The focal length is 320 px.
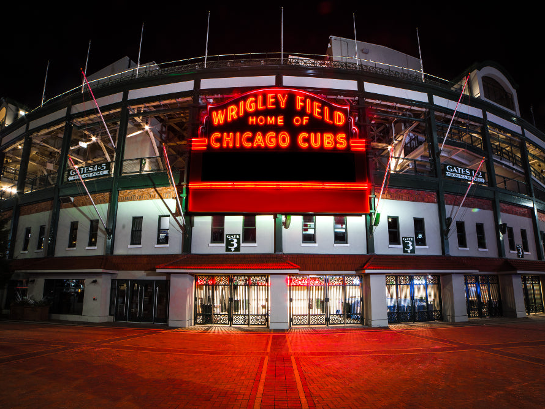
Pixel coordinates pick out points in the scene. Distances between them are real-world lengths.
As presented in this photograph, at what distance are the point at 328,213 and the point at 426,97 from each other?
13.8 m

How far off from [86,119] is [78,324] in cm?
1594

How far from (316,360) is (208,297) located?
10700 mm

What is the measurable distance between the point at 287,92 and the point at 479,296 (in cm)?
1932

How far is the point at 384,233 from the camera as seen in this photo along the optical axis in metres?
21.0

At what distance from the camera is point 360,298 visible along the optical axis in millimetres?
19900

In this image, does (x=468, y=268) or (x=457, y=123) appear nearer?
(x=468, y=268)

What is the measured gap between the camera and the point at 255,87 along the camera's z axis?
22243 millimetres

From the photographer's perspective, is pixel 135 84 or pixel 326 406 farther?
pixel 135 84

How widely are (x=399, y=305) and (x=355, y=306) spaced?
3036 mm

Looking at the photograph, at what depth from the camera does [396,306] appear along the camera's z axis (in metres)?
20.3

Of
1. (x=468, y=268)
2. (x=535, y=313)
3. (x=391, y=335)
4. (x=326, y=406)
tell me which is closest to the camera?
(x=326, y=406)

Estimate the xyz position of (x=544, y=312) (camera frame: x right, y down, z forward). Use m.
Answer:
(21.52, 8.52, 24.84)

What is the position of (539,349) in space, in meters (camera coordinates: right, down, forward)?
(10.27, 5.57, 12.11)

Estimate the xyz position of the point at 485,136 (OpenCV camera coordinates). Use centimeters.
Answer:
(1726, -551, 2555)

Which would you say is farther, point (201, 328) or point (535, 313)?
point (535, 313)

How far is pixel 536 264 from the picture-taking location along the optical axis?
23851mm

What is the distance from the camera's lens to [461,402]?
7.10m

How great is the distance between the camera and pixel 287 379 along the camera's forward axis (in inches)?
353

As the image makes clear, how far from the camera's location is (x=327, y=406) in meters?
7.10

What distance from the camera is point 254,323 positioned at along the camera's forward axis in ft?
64.0

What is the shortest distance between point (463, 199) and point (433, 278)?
5712 mm

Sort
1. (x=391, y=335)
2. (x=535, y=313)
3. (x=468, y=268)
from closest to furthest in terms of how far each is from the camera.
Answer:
1. (x=391, y=335)
2. (x=468, y=268)
3. (x=535, y=313)
